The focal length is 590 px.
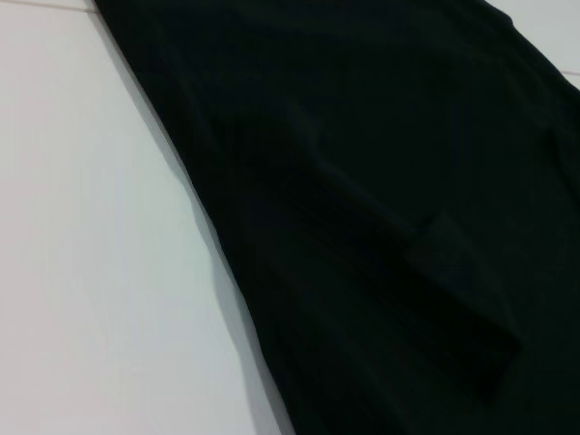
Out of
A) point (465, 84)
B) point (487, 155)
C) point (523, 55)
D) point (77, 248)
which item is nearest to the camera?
point (77, 248)

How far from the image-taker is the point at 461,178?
42.0cm

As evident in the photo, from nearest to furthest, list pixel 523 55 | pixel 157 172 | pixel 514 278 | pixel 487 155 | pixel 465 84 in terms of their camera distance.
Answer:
pixel 157 172 → pixel 514 278 → pixel 487 155 → pixel 465 84 → pixel 523 55

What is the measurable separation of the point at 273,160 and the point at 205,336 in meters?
0.120

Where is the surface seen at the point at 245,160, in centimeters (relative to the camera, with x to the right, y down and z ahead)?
(-2.5, -3.2, 32.9)

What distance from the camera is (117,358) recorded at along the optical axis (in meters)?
0.219

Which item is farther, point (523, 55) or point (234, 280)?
point (523, 55)

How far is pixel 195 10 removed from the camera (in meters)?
0.425

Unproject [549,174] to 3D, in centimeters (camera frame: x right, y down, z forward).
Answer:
(20.7, -3.5, 47.7)

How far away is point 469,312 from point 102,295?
0.187 meters

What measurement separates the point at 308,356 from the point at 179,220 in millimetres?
89

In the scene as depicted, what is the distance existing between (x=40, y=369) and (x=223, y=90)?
218 millimetres

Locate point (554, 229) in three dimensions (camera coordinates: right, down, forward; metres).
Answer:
(0.187, 0.008, 0.424)

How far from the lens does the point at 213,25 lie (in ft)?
1.386

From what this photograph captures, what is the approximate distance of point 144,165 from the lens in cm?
29.8

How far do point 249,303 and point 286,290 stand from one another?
0.059ft

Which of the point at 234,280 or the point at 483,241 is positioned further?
the point at 483,241

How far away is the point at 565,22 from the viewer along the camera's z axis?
0.842 metres

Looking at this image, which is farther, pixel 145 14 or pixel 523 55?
pixel 523 55

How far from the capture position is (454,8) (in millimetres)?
651

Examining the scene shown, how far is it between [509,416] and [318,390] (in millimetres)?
112

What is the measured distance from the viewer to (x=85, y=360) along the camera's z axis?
21.4 cm

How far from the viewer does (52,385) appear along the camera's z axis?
203mm
